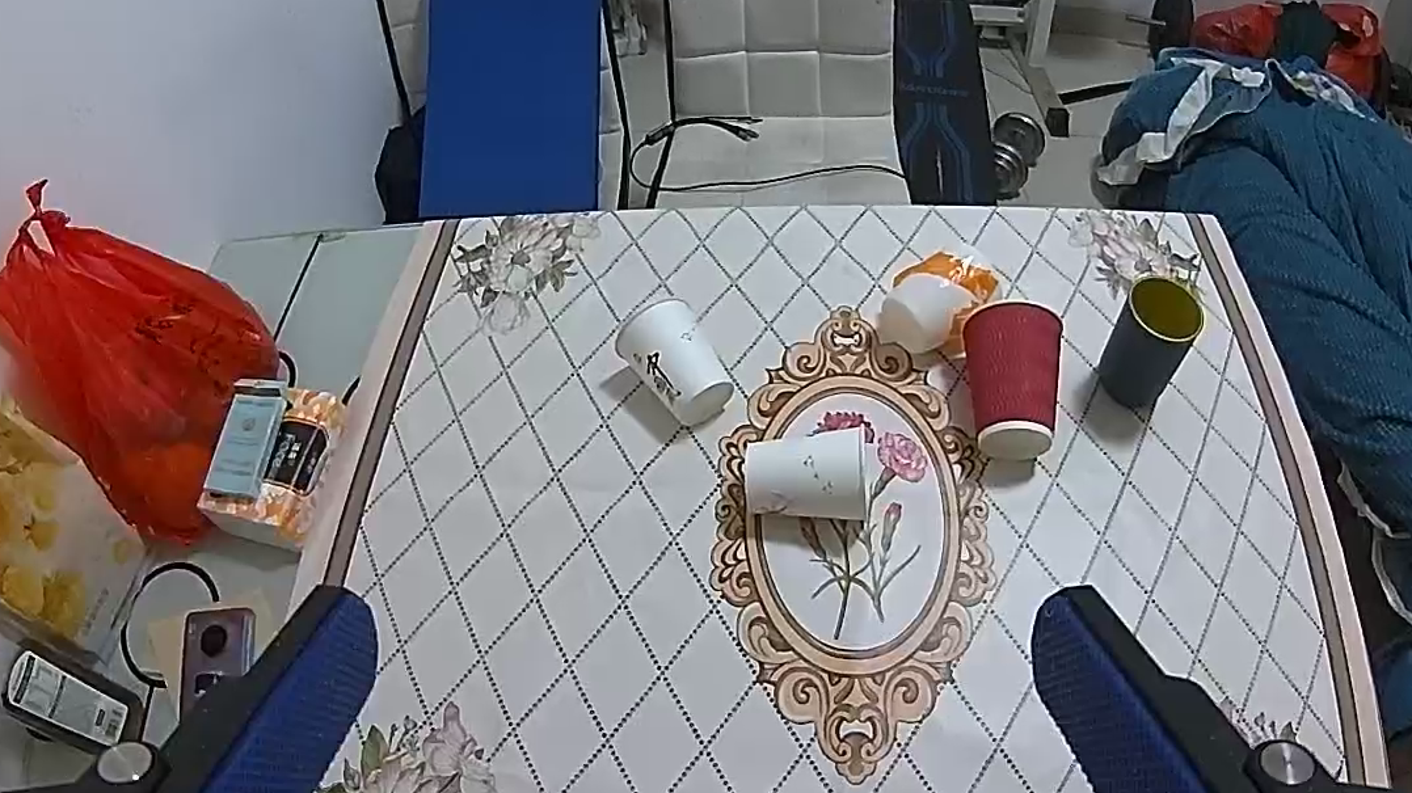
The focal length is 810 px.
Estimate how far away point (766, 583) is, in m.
0.596
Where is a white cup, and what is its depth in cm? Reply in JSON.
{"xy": [803, 476], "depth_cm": 58.7}
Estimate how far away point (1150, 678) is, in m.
0.087
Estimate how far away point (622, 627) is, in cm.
58.2
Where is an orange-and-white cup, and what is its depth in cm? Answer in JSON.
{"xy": [934, 299], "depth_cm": 68.3}
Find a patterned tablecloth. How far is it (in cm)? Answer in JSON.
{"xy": [564, 646], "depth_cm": 57.4}
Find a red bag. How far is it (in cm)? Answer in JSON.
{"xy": [125, 345], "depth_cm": 58.6}
